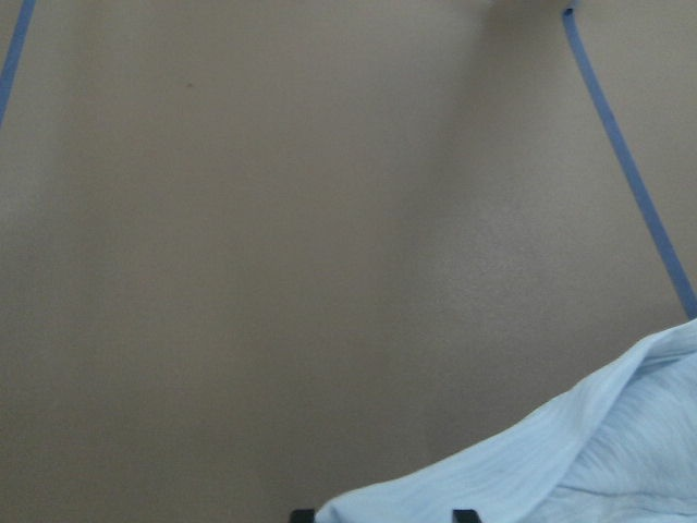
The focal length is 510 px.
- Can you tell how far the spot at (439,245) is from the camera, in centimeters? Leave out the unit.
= 29.4
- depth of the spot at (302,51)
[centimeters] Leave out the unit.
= 36.2
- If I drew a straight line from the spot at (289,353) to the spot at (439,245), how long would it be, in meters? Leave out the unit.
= 0.106
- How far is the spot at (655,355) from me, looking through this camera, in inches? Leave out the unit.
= 10.1
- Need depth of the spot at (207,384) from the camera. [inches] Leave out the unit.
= 9.9
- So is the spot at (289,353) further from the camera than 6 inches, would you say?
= Yes
